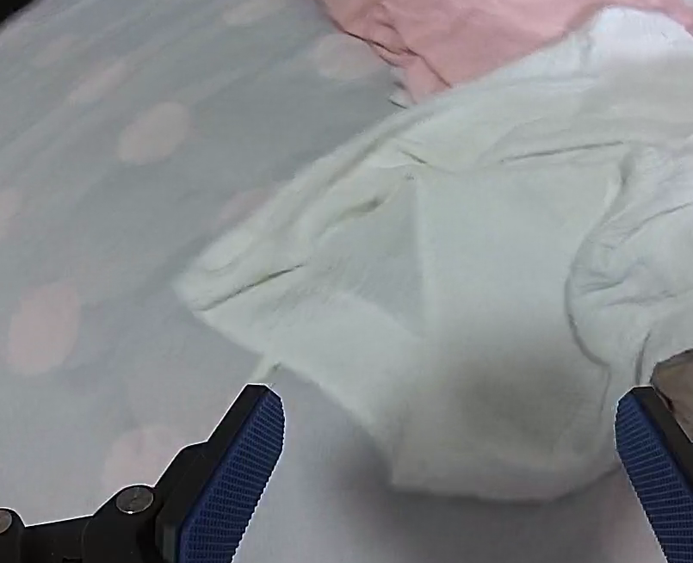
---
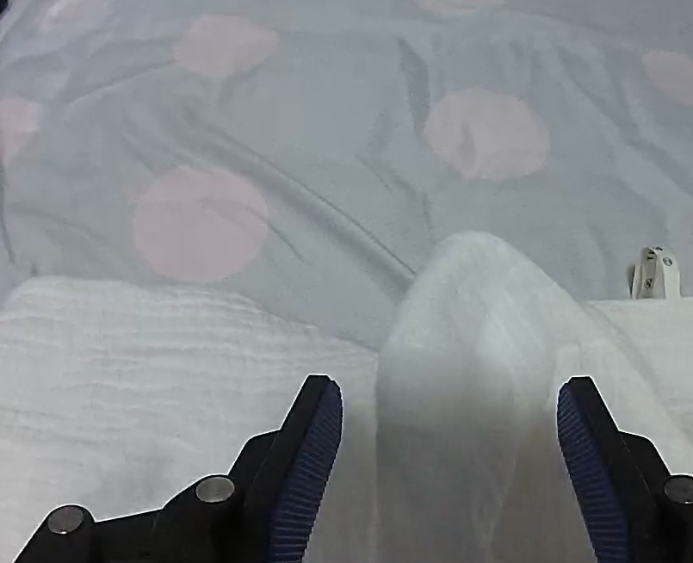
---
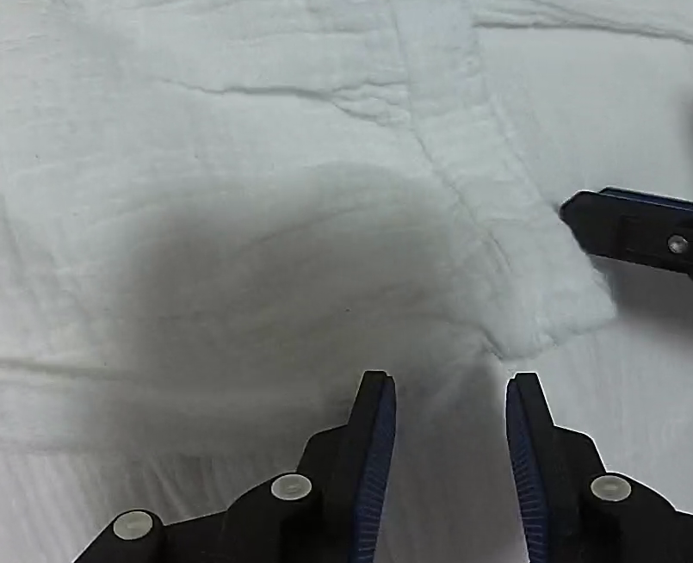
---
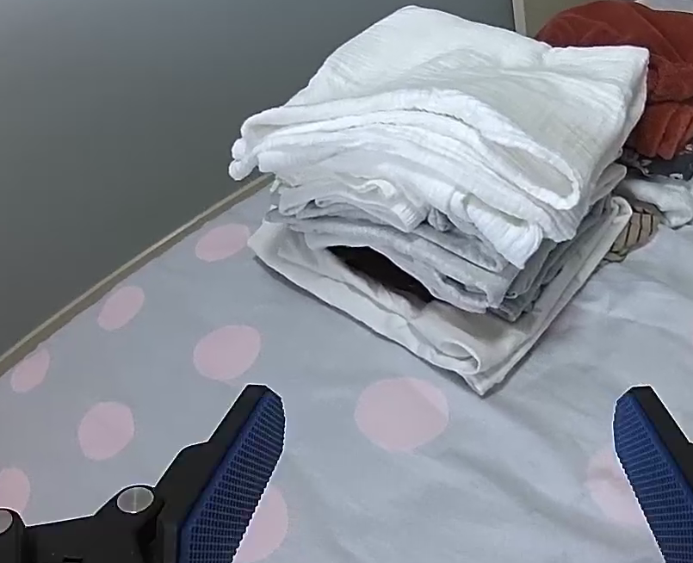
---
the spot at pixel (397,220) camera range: 361 millimetres.
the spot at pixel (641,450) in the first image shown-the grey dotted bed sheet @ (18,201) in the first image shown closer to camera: The spot at pixel (641,450) in the first image shown.
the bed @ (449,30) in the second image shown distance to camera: 331 millimetres.
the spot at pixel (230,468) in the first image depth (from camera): 94 millimetres.
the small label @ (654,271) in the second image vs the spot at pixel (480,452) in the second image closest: The spot at pixel (480,452) in the second image.
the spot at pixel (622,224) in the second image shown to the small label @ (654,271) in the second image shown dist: 37 millimetres.
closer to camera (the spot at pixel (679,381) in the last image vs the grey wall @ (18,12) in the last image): The spot at pixel (679,381) in the last image.
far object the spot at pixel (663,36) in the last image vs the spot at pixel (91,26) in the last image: The spot at pixel (91,26) in the last image.
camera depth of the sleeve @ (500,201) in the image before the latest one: 157 millimetres.
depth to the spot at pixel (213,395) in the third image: 132 millimetres.
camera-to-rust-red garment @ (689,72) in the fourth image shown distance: 410 millimetres.
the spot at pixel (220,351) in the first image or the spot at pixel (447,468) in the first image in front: The spot at pixel (447,468) in the first image.
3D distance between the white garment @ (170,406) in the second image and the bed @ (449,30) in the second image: 294 millimetres.
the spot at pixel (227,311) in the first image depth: 312 millimetres.
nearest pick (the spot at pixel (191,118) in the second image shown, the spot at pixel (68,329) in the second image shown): The spot at pixel (68,329) in the second image shown.
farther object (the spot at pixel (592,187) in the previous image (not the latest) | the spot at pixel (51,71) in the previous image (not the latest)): The spot at pixel (592,187) in the previous image (not the latest).
